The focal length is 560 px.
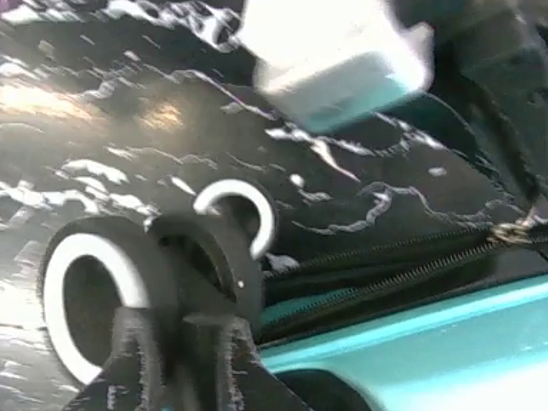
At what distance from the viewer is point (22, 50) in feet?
1.14

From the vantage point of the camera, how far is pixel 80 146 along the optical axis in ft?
1.14

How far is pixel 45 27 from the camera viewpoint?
1.155 feet

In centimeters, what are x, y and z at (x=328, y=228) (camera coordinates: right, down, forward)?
(3.4, 1.5, 37.2)

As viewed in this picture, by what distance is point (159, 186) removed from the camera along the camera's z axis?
355mm

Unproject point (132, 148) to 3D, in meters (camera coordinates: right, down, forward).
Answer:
(-0.090, -0.036, 0.354)

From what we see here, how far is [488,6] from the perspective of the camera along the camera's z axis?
18.2cm

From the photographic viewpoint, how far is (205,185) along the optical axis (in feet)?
1.18

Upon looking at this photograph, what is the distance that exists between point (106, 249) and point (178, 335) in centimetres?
2.9

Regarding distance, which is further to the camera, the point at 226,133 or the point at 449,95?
the point at 226,133

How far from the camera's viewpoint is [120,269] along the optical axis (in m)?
0.13

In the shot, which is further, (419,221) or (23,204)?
(419,221)

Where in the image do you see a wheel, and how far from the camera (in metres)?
(87, 305), 0.152 metres

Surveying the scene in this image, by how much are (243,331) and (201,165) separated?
0.795ft

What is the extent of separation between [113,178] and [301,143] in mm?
123

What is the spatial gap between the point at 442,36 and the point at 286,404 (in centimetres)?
14.2

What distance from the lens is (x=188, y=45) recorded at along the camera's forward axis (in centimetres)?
36.8

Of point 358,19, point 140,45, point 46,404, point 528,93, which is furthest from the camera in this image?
point 140,45
